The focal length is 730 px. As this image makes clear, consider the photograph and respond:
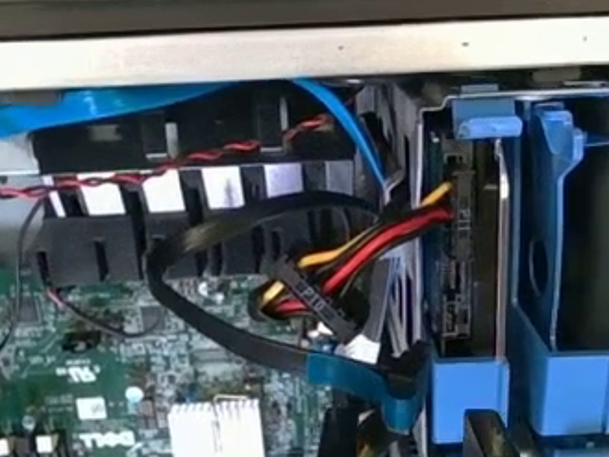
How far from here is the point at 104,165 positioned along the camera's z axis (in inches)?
9.65

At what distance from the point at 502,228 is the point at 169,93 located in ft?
0.313

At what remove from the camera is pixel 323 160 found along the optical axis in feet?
0.803

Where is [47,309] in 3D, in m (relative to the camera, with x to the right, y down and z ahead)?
(-0.121, 0.038, 0.353)

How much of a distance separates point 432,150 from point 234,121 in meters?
0.071

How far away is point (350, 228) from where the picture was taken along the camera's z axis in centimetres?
25.8

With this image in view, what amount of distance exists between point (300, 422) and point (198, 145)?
18.3 cm

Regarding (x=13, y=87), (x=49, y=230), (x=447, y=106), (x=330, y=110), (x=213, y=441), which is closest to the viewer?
(x=13, y=87)

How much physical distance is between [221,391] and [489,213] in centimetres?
21.0

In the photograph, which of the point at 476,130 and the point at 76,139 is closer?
the point at 476,130

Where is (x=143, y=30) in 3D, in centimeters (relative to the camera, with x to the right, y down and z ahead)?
(-3.6, -4.5, 16.7)

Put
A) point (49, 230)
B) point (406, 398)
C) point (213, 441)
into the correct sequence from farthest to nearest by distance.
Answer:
point (213, 441) > point (49, 230) > point (406, 398)

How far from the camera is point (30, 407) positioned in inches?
14.51

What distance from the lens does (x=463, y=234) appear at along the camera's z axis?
19.0 centimetres

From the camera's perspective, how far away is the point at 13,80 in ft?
0.555

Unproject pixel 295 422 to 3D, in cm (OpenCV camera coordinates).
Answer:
(-0.4, 9.8, 37.0)

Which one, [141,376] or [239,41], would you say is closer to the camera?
[239,41]

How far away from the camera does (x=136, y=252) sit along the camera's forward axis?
0.262 meters

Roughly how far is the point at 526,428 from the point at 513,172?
0.082 meters

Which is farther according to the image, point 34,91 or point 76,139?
point 76,139

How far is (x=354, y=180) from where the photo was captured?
249 millimetres

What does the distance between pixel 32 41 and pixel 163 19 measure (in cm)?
3.0

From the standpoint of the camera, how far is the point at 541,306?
23.6cm
